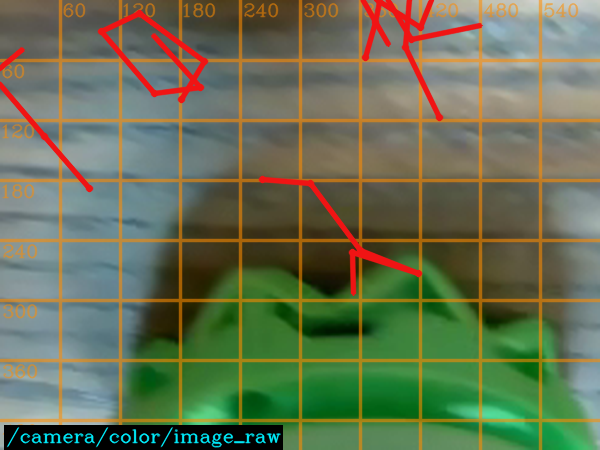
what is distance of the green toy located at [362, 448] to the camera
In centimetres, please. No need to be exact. 6
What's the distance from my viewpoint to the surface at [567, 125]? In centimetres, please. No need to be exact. 7
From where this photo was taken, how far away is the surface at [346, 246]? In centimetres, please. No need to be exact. 8
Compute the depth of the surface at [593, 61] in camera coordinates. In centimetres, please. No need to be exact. 7
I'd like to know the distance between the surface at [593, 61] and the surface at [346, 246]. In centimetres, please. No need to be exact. 3
